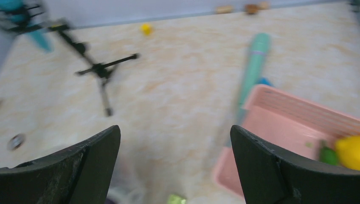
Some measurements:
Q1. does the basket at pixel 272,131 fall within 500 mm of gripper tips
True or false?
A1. True.

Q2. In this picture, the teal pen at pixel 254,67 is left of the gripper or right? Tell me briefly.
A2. Hmm, right.

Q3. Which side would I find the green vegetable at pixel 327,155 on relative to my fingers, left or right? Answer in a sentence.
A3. It's right for the green vegetable at pixel 327,155.

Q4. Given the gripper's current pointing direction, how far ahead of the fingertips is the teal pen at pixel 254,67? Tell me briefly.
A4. About 261 mm.

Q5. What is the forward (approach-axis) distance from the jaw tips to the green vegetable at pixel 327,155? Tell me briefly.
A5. About 62 mm along the axis.

